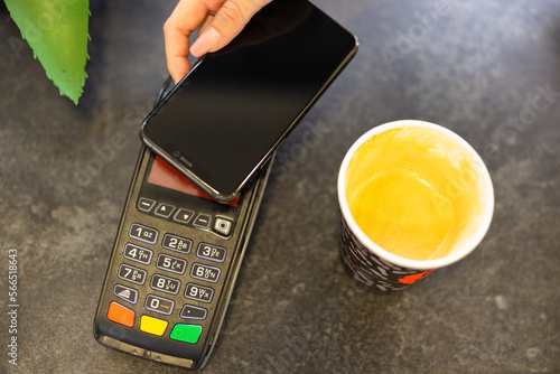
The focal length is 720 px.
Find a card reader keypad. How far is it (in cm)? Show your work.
Position in the image: (166, 280)
Edge pixels: (157, 335), (174, 208)
Apparent span = sqrt((174 - 157)**2 + (335 - 208)**2) = 128 px
True span ~ 7.7 cm
Depth = focal length * true span / apparent span = 720 * 7.7 / 128 = 43.3 cm
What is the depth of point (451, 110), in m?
0.490
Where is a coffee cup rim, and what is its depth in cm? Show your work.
Position in the image: (389, 254)
Edge pixels: (345, 156), (482, 239)
Apparent span = sqrt((482 - 345)**2 + (239 - 156)**2) = 160 px
True span ~ 8.3 cm
Depth = focal length * true span / apparent span = 720 * 8.3 / 160 = 37.4 cm
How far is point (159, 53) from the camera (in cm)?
49.6
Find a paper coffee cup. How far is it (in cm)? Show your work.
Position in the image: (411, 203)
Edge pixels: (366, 283), (449, 131)
Apparent span = sqrt((449 - 366)**2 + (283 - 131)**2) = 173 px
True span ~ 10.1 cm
Depth = focal length * true span / apparent span = 720 * 10.1 / 173 = 42.0 cm
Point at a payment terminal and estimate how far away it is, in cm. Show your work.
Position in the image: (173, 265)
Edge pixels: (146, 357), (195, 187)
Apparent span = sqrt((195 - 146)**2 + (357 - 187)**2) = 177 px
True span ~ 10.7 cm
Depth = focal length * true span / apparent span = 720 * 10.7 / 177 = 43.5 cm
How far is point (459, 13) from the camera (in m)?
0.514
